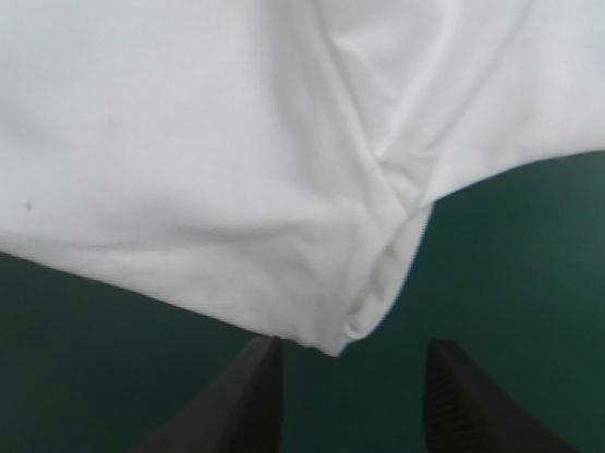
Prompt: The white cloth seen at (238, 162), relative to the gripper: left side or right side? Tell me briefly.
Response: Hmm, left.

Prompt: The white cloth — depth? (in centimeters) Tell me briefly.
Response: Close to 16.4 cm.

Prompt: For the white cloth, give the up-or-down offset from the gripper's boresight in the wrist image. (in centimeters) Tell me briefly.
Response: About 3.6 cm up.

